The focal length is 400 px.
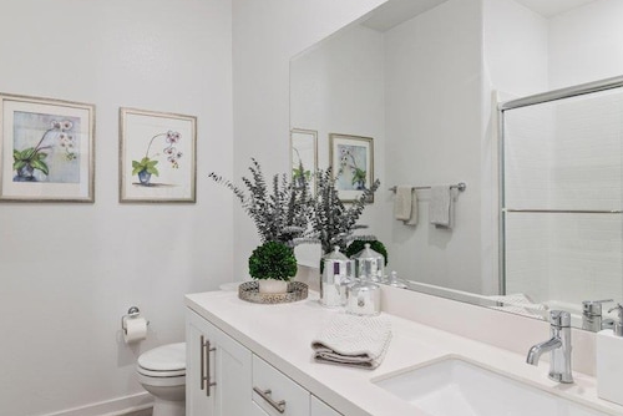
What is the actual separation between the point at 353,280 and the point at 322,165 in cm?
59

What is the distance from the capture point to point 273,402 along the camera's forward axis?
3.54ft

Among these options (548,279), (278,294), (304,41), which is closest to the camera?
(548,279)

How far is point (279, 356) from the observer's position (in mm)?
1080

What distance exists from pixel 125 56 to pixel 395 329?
2217 millimetres

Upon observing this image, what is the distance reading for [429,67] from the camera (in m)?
1.43

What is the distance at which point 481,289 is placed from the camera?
1.25 meters

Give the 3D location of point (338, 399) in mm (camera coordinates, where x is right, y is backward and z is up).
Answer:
(56, -863, -407)

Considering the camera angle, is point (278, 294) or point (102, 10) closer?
point (278, 294)

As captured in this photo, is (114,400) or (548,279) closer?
(548,279)

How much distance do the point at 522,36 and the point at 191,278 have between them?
2241mm

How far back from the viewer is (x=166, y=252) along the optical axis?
2.55 meters

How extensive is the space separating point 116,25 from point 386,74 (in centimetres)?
178

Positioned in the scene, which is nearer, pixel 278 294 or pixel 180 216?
pixel 278 294

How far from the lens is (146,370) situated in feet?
6.53

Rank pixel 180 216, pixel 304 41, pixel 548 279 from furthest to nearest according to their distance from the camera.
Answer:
1. pixel 180 216
2. pixel 304 41
3. pixel 548 279

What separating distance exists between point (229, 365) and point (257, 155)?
143cm

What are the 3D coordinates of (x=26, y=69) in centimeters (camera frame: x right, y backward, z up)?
(-156, -213, 76)

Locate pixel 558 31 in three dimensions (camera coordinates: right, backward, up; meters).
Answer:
(0.62, -1.05, 0.45)

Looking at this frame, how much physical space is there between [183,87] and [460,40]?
1867 mm

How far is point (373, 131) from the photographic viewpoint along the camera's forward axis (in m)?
1.64

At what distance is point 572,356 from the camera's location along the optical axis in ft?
3.28

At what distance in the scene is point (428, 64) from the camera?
1.43 meters
